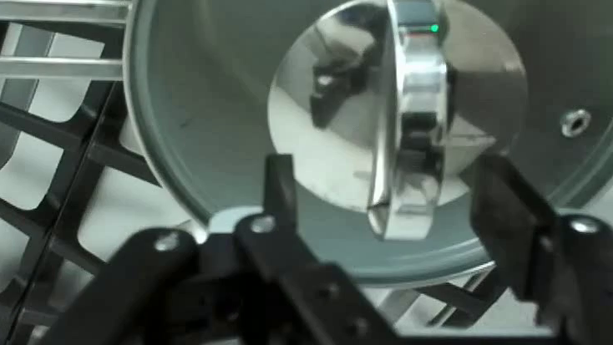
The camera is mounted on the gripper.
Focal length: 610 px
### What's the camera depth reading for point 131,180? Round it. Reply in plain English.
The distance from the camera to point 131,180 comes out to 41 cm.

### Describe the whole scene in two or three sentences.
A wrist-camera view looks down on a round lid with a shiny metal handle standing up from a polished metal disc. Dark gripper fingers reach in from the bottom of the frame. Around the lid are a black grid and some metal wires, with white showing through the gaps.

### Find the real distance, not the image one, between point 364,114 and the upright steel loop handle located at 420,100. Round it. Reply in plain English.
A straight line from point 364,114 to the upright steel loop handle located at 420,100 would be 3 cm long.

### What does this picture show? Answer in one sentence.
A black robot gripper is positioned over a round, glass-like lid with a shiny metal handle.

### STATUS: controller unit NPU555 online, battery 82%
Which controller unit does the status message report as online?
NPU555

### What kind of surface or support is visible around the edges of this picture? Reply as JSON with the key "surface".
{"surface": "black grid-like rack with metal wires over a white background"}

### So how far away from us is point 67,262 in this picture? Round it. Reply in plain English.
The distance from the camera to point 67,262 is 44 cm.

